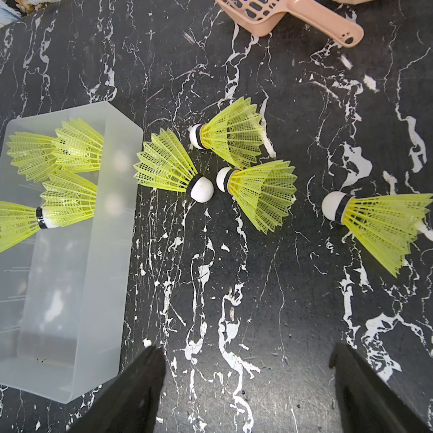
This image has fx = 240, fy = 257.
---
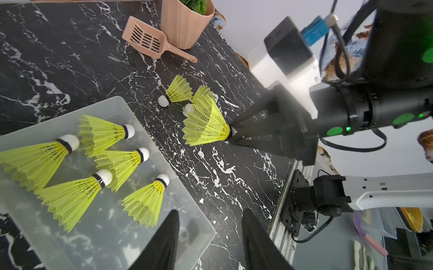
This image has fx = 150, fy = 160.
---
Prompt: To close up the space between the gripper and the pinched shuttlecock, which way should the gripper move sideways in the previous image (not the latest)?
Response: right

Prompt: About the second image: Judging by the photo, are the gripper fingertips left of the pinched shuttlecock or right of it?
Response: right

